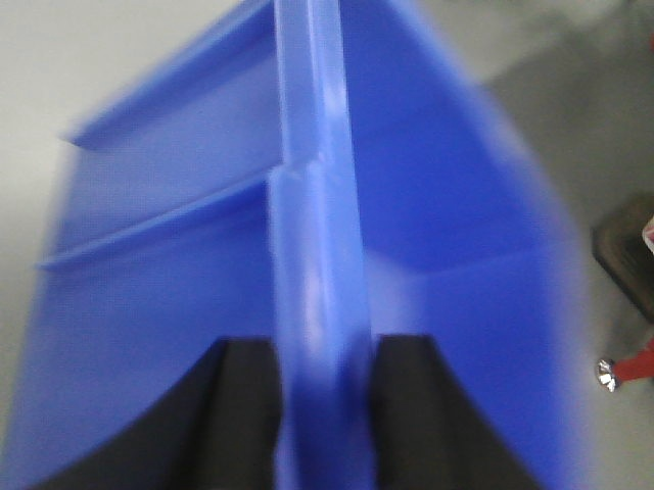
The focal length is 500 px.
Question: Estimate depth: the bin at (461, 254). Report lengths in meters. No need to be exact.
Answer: 0.47 meters.

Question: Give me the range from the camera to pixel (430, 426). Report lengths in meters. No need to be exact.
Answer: 0.08 meters.

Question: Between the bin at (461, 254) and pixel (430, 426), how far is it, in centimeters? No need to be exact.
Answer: 41 centimeters.

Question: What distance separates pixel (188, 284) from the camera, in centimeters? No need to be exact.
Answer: 18 centimeters.

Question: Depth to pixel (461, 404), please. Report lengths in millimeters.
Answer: 87 millimeters.

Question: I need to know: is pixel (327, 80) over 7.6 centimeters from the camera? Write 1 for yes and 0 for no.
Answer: 1

